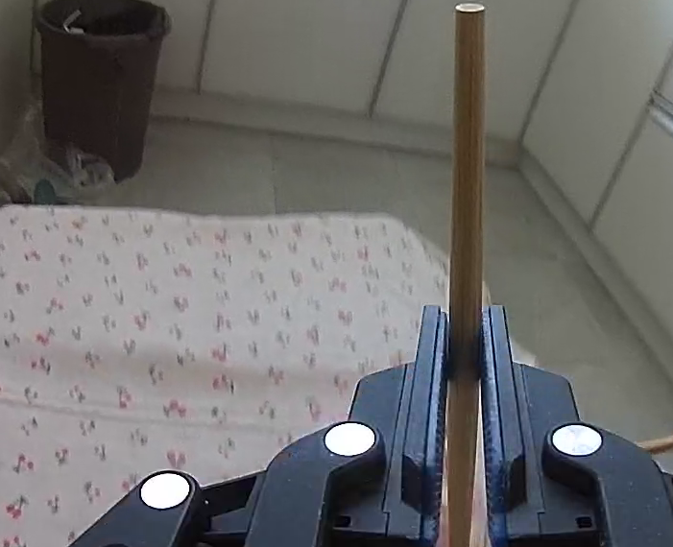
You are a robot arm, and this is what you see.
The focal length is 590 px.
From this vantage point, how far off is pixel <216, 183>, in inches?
45.6 inches
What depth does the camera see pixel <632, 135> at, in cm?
102.0 centimeters
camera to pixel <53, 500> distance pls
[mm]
353 millimeters
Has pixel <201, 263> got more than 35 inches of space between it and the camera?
No
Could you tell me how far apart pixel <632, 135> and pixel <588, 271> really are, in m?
0.318 meters
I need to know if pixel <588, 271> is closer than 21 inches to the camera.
No
